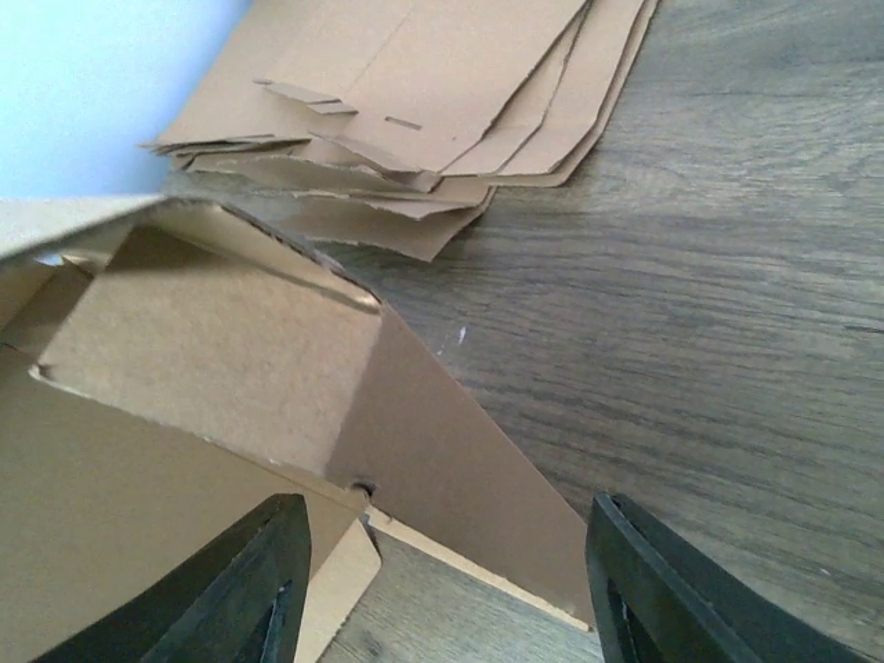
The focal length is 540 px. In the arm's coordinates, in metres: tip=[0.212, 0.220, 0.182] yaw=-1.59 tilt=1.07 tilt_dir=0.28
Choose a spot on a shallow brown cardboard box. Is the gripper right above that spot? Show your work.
Shallow brown cardboard box: at (218, 332)
Spot straight below the gripper: (448, 525)
Error right in the picture: about -0.010 m
Error up in the picture: about 0.018 m
Picture right, in the arm's axes = (cos(yaw), sin(yaw)) = (cos(-1.59), sin(-1.59)) = (-0.019, -1.000)
Picture up, in the arm's axes = (-sin(yaw), cos(yaw)) = (1.000, -0.019)
Move = error right * picture right + error up * picture up = -0.010 * (-0.019, -1.000) + 0.018 * (1.000, -0.019) = (0.018, 0.010) m
Goal = tip + move = (0.212, 0.220) + (0.018, 0.010) = (0.230, 0.230) m
Distance to move = sqrt(0.018^2 + 0.010^2) = 0.021 m
Lined up (within 0.02 m)? 0.021 >= 0.02, so no
